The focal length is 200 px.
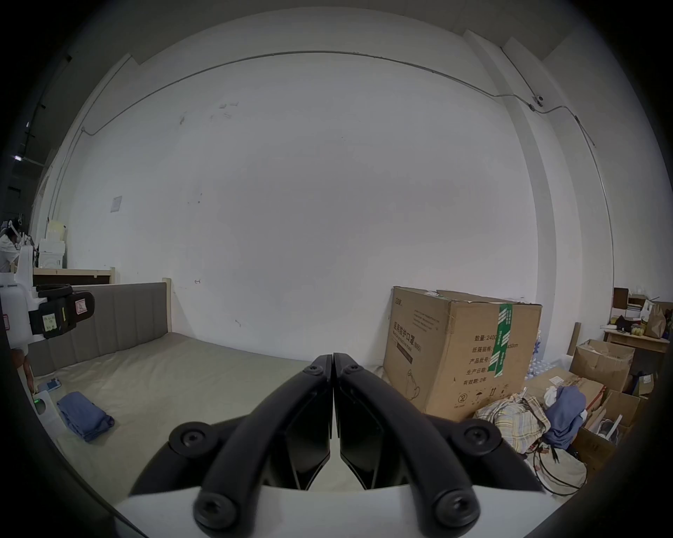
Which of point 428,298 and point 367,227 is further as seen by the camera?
point 367,227

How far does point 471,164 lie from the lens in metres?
1.157

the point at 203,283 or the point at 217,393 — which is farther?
the point at 203,283

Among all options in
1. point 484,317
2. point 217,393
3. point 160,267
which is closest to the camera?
point 484,317

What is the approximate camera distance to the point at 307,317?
1136 mm

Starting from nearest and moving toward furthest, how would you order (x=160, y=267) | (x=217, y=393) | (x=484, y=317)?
1. (x=484, y=317)
2. (x=217, y=393)
3. (x=160, y=267)

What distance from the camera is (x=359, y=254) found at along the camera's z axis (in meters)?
1.147

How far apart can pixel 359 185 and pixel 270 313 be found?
94.3 cm

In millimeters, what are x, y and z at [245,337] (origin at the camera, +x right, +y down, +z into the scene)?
(-574, 426, 1124)

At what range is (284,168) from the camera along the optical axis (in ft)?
3.758

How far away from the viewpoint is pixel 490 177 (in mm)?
1159

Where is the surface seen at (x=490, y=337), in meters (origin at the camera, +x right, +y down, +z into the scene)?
(0.528, 0.233, 0.527)

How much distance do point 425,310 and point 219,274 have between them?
1.168m

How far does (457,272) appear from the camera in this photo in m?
1.153

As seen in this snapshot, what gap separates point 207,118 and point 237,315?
5.474 feet

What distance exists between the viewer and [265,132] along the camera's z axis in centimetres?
114.7

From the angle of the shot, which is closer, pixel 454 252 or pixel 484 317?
pixel 484 317

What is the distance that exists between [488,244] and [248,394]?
167.8cm

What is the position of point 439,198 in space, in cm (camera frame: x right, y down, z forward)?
(67.9, -46.8, 115.3)

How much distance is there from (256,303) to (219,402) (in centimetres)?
64.8

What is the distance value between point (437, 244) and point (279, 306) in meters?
1.046

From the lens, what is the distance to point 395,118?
115.6cm

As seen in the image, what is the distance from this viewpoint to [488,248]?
1.155 meters
